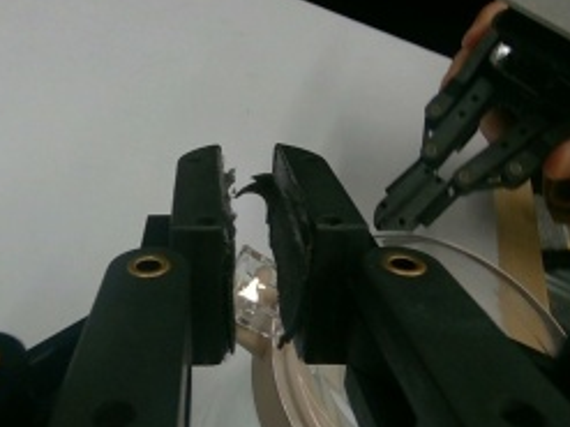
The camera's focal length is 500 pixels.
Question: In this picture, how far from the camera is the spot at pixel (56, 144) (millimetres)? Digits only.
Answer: 271

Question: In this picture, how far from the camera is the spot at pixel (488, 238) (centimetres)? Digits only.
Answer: 35.4

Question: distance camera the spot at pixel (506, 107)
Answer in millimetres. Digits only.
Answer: 261

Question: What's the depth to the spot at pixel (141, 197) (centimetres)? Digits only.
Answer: 27.0

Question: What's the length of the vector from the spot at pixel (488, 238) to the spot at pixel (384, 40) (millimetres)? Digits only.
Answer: 239

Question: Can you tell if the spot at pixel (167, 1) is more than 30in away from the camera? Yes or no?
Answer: No

